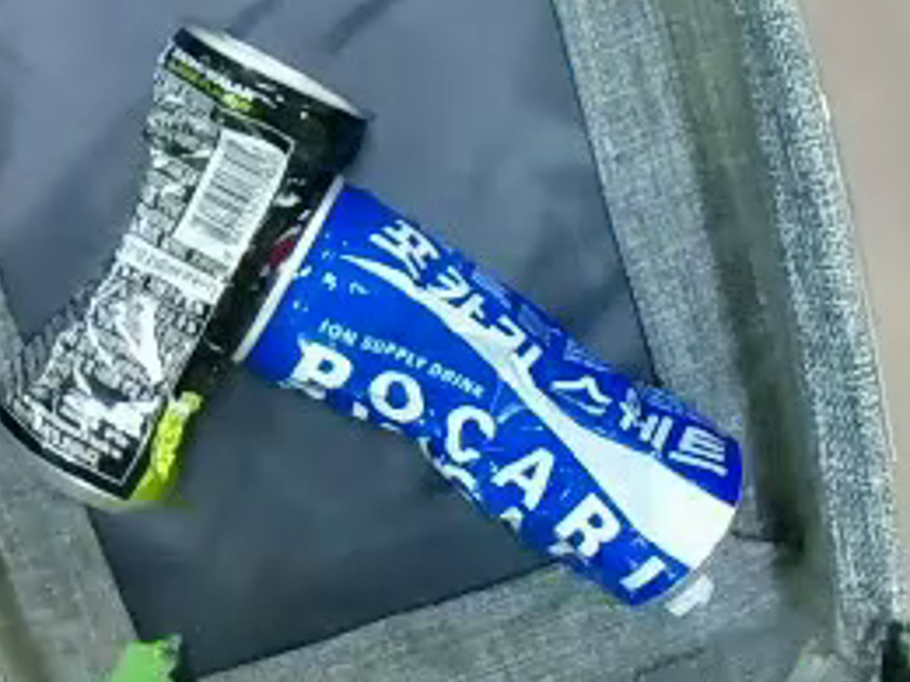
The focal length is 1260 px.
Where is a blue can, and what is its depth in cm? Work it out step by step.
Position in the image: (383, 327)
Opposite edges: (284, 264), (718, 540)
Span in the image = sqrt((718 - 284)**2 + (540 - 264)**2) = 514 px
Physical span ~ 12.3 cm
Depth = focal length * physical span / span in the image = 1260 * 12.3 / 514 = 30.2 cm
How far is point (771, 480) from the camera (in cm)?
34.9
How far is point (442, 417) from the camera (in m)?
0.297
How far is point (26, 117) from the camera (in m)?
0.304
